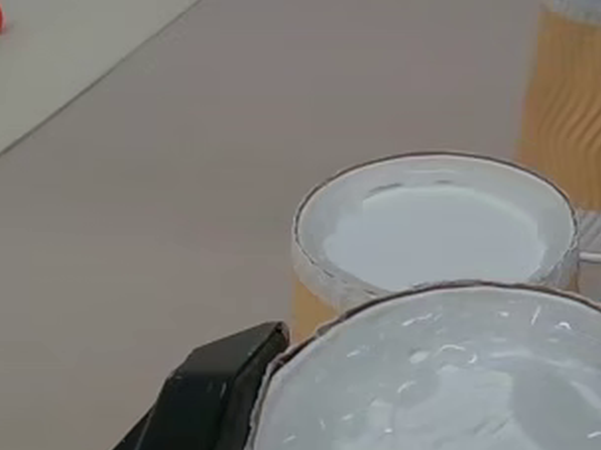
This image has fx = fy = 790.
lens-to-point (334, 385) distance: 7.4 cm
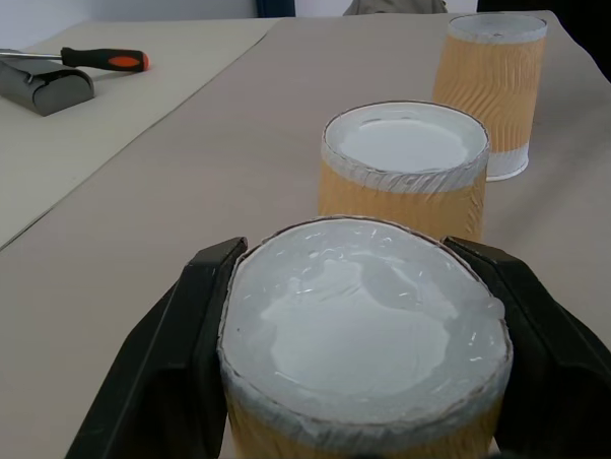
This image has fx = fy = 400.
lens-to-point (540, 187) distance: 23.4 cm
